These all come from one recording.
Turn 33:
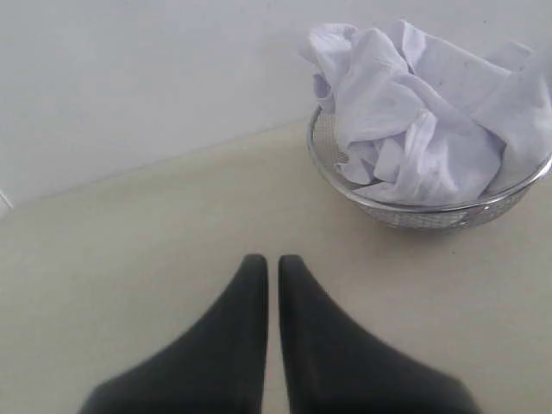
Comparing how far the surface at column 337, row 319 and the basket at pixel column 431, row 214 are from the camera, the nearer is the surface at column 337, row 319.
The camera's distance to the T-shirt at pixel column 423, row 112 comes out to 345 mm.
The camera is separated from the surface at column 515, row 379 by 266 mm.
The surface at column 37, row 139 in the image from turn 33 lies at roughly 630 mm from the camera.
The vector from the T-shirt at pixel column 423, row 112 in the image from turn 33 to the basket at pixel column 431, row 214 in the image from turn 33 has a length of 82 mm.
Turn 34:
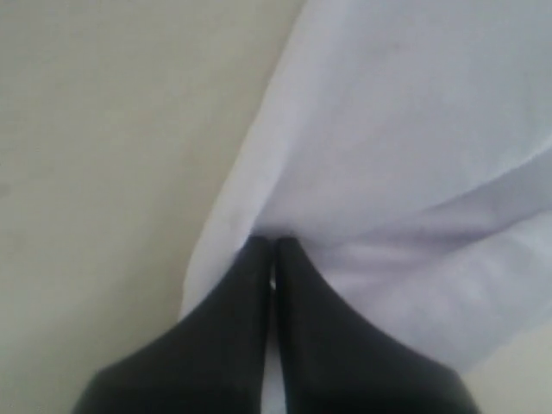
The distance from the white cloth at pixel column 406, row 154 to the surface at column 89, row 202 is 95 mm.
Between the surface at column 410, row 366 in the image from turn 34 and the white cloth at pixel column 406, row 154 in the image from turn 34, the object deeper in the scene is the white cloth at pixel column 406, row 154 in the image from turn 34.
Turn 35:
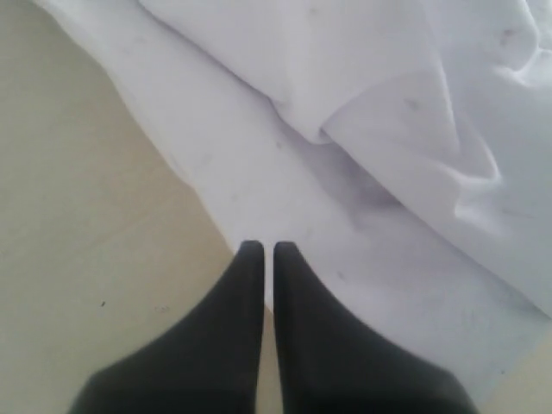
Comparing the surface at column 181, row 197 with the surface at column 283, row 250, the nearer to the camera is the surface at column 283, row 250.
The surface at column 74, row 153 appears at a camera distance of 194 mm.
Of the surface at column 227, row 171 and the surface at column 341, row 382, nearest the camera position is the surface at column 341, row 382.
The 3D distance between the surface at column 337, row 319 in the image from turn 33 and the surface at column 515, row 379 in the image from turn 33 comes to 246 mm.
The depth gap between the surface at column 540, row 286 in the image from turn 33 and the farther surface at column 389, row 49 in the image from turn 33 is 157 mm.
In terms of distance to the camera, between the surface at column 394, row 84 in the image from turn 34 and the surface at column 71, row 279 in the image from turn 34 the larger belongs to the surface at column 394, row 84 in the image from turn 34.
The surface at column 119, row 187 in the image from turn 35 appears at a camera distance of 197 mm.
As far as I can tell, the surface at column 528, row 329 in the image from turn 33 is 290 mm from the camera.
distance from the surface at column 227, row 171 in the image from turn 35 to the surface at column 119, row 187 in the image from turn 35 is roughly 50 mm
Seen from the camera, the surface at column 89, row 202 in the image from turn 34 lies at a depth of 110 mm.
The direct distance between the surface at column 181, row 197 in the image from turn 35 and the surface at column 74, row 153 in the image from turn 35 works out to 51 mm.
